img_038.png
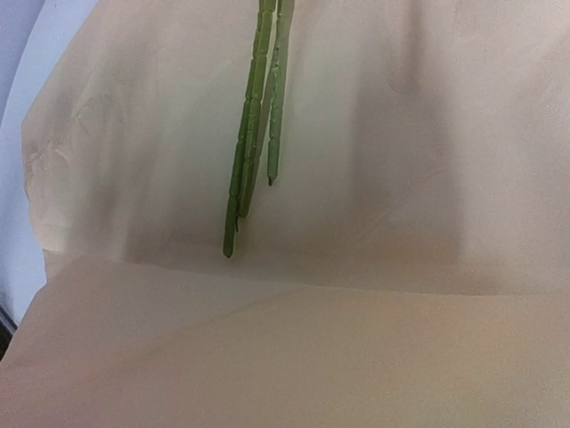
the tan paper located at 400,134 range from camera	0.144 metres
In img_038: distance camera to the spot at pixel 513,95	0.121 metres
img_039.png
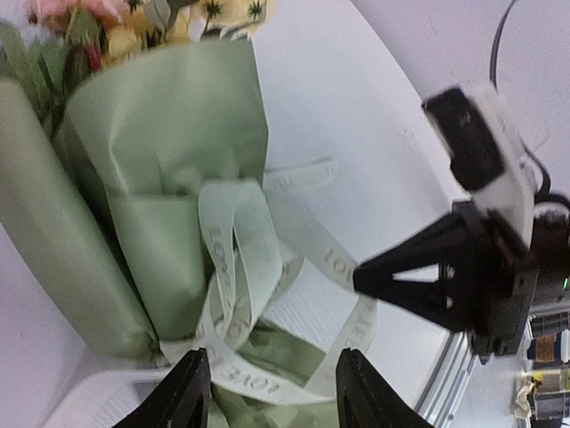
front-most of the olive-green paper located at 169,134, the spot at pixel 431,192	The olive-green paper located at 169,134
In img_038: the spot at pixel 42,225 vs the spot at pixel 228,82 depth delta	0.087 metres
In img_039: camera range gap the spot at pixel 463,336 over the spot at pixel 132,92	0.285 metres
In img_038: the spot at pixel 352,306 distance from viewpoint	0.144 metres
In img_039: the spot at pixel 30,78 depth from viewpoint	0.132 metres
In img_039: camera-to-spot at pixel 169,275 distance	0.142 metres
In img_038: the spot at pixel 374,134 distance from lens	0.149 metres
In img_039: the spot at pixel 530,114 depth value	0.441 metres
